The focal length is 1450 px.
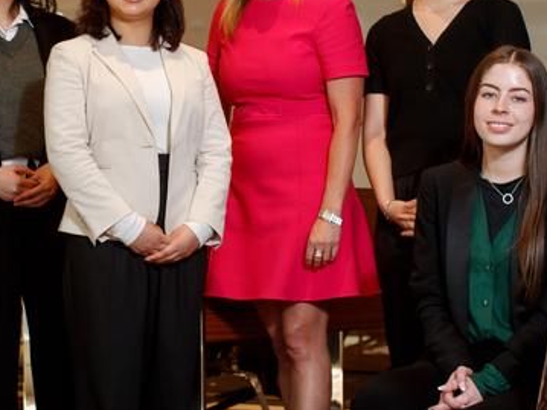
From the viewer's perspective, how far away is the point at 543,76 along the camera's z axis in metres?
3.27

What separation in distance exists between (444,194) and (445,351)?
37 cm

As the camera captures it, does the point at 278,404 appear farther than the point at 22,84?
Yes

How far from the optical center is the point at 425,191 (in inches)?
133

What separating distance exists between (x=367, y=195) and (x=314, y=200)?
1260 millimetres

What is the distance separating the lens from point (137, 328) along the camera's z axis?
3568mm

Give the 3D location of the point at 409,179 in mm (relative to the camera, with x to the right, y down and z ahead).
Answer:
(343, -66, 3681)

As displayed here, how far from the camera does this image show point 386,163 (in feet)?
12.4

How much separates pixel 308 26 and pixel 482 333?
999 millimetres

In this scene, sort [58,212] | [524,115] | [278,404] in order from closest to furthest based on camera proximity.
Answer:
[524,115]
[58,212]
[278,404]

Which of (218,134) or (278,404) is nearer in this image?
(218,134)

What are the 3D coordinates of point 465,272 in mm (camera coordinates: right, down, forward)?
(428, 149, 3244)

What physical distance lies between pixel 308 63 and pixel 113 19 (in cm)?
52

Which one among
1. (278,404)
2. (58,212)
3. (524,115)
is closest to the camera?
(524,115)

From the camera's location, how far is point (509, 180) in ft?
10.8

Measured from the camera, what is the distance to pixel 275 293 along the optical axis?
378 centimetres

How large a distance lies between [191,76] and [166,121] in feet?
0.46

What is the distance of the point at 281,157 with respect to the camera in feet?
12.5

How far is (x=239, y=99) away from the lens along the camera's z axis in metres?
3.88

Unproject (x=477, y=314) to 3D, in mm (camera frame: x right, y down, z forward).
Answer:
(451, 243, 3221)

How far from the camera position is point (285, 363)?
393cm

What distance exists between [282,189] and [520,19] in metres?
0.75
